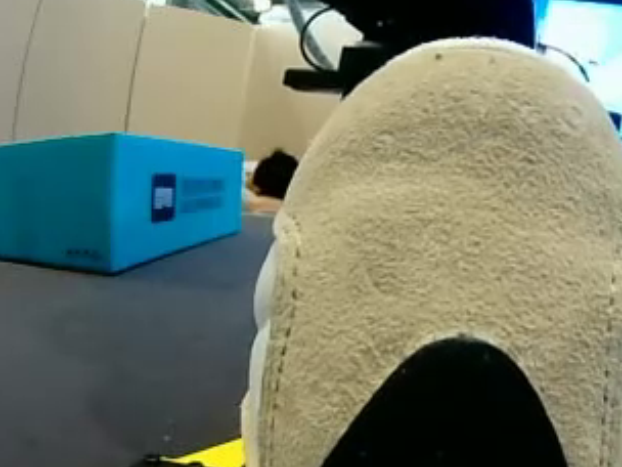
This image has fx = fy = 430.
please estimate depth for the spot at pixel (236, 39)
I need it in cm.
about 266.8 cm
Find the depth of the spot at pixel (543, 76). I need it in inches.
about 2.3 in
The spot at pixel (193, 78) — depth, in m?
about 2.525 m
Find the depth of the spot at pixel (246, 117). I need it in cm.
about 275.9 cm
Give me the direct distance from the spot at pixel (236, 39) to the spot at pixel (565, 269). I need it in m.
about 2.969 m
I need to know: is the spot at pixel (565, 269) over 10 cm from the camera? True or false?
false
